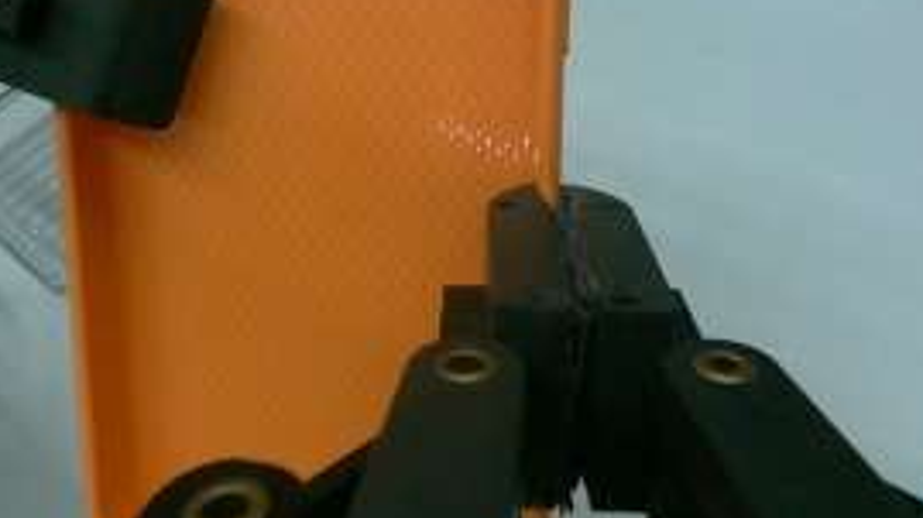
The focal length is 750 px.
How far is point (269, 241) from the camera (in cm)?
10.4
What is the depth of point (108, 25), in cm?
10.0
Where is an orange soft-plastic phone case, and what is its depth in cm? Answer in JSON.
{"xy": [276, 224], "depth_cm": 10.4}
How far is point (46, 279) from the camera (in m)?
0.256
